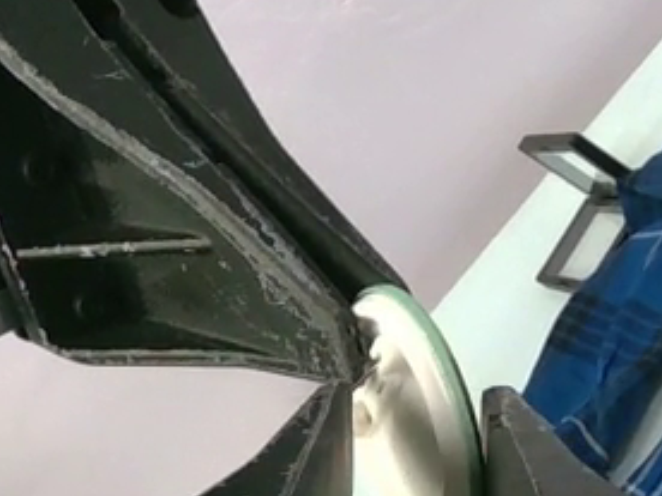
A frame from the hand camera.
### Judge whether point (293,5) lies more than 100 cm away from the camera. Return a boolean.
False

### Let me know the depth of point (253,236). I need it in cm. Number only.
16.0

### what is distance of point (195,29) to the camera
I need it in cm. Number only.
18.7

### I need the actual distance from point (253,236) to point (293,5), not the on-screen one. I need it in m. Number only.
0.577

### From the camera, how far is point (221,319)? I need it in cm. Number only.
17.7

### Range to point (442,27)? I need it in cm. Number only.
71.9

